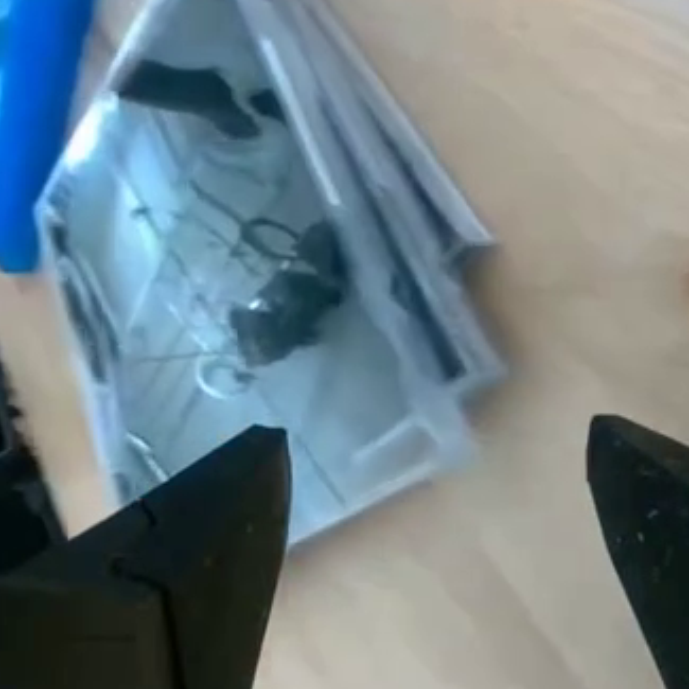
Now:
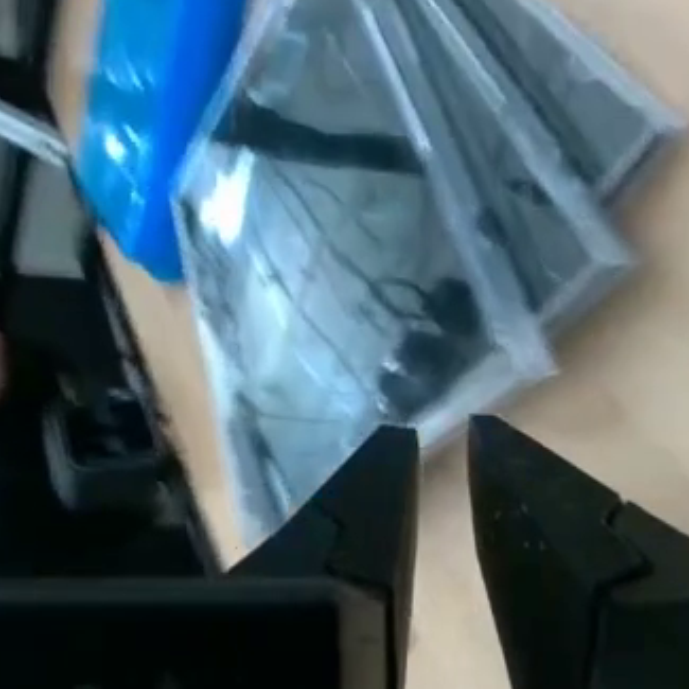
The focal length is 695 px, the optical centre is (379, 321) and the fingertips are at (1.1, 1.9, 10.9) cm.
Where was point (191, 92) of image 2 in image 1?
[40, 72]
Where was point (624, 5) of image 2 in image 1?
[447, 106]
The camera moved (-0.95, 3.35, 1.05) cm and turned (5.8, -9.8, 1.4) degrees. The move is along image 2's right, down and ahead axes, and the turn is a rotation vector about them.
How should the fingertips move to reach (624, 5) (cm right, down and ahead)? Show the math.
Same point in image 1: (447, 106)
Lens distortion: small
Corrected for the turn = (447, 106) rotated by (-5.8, 9.8, -1.4) degrees = (562, 173)
Parallax in y = 173 - 5 = 168 px
Pixels from centre = 173 - 321 = -148 px
Depth = (focal length * move down - pixels from centre * move ahead) / parallax = (695 * 3.35 - (-148) * 1.05) / 168 = (2328.25 - (-155.4)) / 168 = 2483.65 / 168 = 14.8 cm
Right of the camera = (x - centre x) * depth / focal length = (624 - 379) * 14.8 / 695 = 5.2 cm
Down from the camera = (y - centre y) * depth / focal length = (5 - 321) * 14.8 / 695 = -6.7 cm
From the fingertips = (right, down, depth) - fingertips = (5.2, -6.7, 14.8) - (1.1, 1.9, 10.9) = (4.1, -8.6, 3.9) cm
Between the fingers? no
